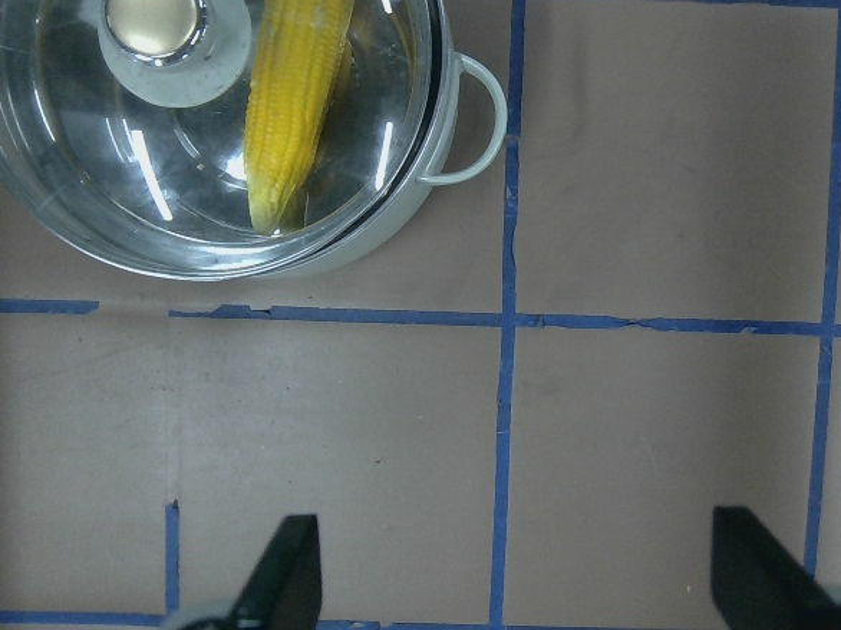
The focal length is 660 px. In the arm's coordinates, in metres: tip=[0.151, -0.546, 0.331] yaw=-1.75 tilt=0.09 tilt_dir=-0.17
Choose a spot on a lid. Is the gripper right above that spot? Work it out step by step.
Lid: pixel (282, 121)
Going straight down, the gripper lands at: (481, 361)
Error right in the picture ~ -0.117 m
Error up in the picture ~ 0.156 m
Picture right, in the arm's axes = (cos(yaw), sin(yaw)) = (cos(-1.75), sin(-1.75)) = (-0.178, -0.984)
Picture up, in the arm's axes = (-sin(yaw), cos(yaw)) = (0.984, -0.178)
Move = error right * picture right + error up * picture up = -0.117 * (-0.178, -0.984) + 0.156 * (0.984, -0.178) = (0.174, 0.087) m
New position = tip + move = (0.151, -0.546) + (0.174, 0.087) = (0.325, -0.459) m
Length of the move = sqrt(0.174**2 + 0.087**2) = 0.195 m
Lined up (within 0.02 m)? 0.195 >= 0.02, so no
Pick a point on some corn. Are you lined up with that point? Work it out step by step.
Corn: pixel (307, 2)
Going straight down, the gripper lands at: (481, 361)
Error right in the picture ~ -0.099 m
Error up in the picture ~ 0.223 m
Picture right, in the arm's axes = (cos(yaw), sin(yaw)) = (cos(-1.75), sin(-1.75)) = (-0.178, -0.984)
Picture up, in the arm's axes = (-sin(yaw), cos(yaw)) = (0.984, -0.178)
Move = error right * picture right + error up * picture up = -0.099 * (-0.178, -0.984) + 0.223 * (0.984, -0.178) = (0.237, 0.058) m
New position = tip + move = (0.151, -0.546) + (0.237, 0.058) = (0.388, -0.488) m
Length of the move = sqrt(0.237**2 + 0.058**2) = 0.244 m
Lined up (within 0.02 m)? 0.244 >= 0.02, so no
